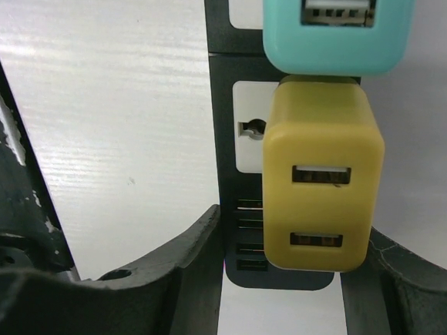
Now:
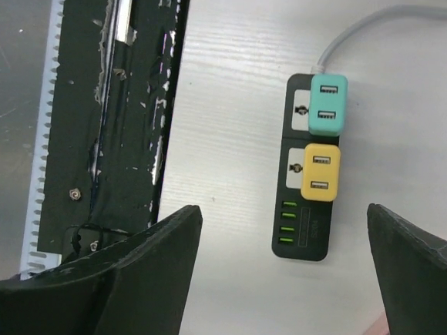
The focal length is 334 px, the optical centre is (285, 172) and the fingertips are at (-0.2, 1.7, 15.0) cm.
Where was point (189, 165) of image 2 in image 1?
[65, 125]
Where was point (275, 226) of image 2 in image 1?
[227, 244]
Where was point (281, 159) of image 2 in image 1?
[216, 110]
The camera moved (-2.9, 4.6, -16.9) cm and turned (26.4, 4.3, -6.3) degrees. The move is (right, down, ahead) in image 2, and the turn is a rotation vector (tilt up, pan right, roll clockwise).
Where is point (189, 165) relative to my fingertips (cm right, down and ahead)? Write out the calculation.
Same point in image 1: (65, 125)
Lens distortion: small
With the camera's turn undone = (65, 125) rotated by (-26.4, -4.3, 6.3) degrees = (19, 256)
Shift in x = 19 - 189 = -170 px
Pixels from centre = 19 - 285 = -266 px
Depth = (focal length × move right - pixels from centre × move ahead) / shift = (334 × (-2.9) - (-266) × (-16.9)) / (-170) = (-968.6 - 4495.4) / (-170) = -5464 / (-170) = 32.1 cm
Right of the camera = (x - centre x) × depth / focal length = (189 - 285) × 32.1 / 334 = -9.2 cm
Down from the camera = (y - centre y) × depth / focal length = (165 - 172) × 32.1 / 334 = -0.7 cm
From the fingertips = (right, down, depth) - fingertips = (-9.2, -0.7, 32.1) - (-0.2, 1.7, 15.0) = (-9.0, -2.4, 17.1) cm
Between the fingers? no
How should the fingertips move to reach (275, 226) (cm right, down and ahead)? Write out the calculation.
Same point in image 1: (227, 244)
Lens distortion: small
With the camera's turn undone = (227, 244) rotated by (-26.4, -4.3, 6.3) degrees = (163, 430)
Shift in y = 430 - 226 = 204 px
Pixels from centre = 430 - 172 = 258 px
Depth = (focal length × move down - pixels from centre × move ahead) / shift = (334 × 4.6 - 258 × (-16.9)) / 204 = (1536.4 - (-4360.2)) / 204 = 5896.6 / 204 = 28.9 cm
Right of the camera = (x - centre x) × depth / focal length = (275 - 285) × 28.9 / 334 = -0.9 cm
Down from the camera = (y - centre y) × depth / focal length = (226 - 172) × 28.9 / 334 = 4.7 cm
From the fingertips = (right, down, depth) - fingertips = (-0.9, 4.7, 28.9) - (-0.2, 1.7, 15.0) = (-0.7, 3.0, 13.9) cm
Between the fingers? no
